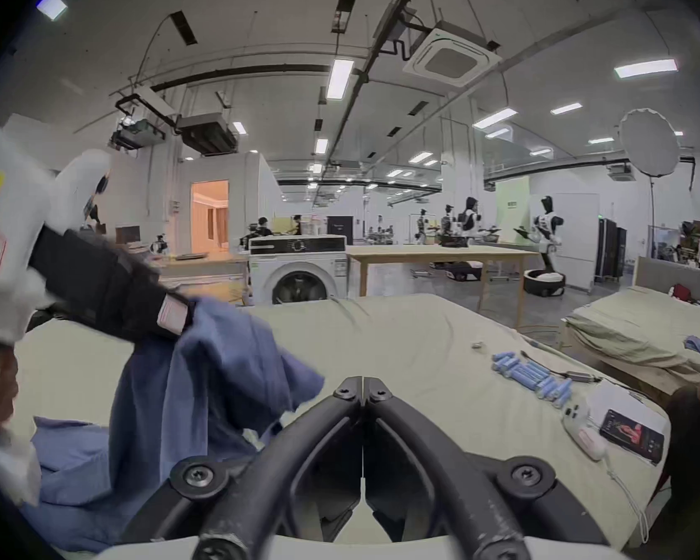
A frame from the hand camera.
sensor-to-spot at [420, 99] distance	5.74 m
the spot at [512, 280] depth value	3.92 m
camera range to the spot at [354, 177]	8.17 m
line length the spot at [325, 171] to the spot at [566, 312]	7.94 m
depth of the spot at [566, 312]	2.07 m
